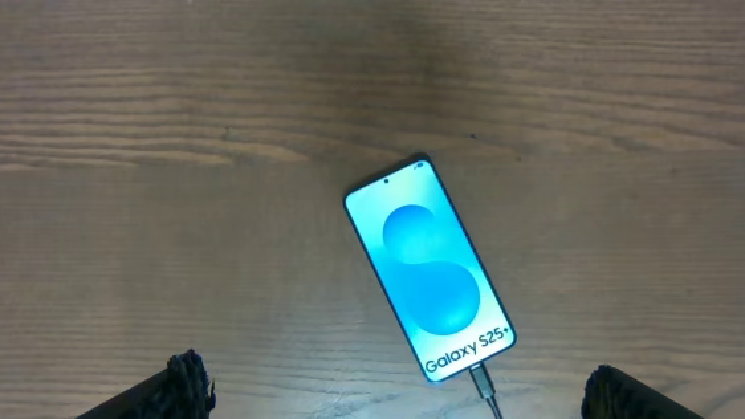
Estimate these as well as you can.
What's the span of the phone along its longest direction? Report lengths in millimetres. No need to be exact. Tell me briefly.
Answer:
Along its longest axis, the phone measures 159 mm.
the phone, width
Report lengths in millimetres. No need to be exact. Tell me briefly.
Answer:
The real-world width of the phone is close to 72 mm.
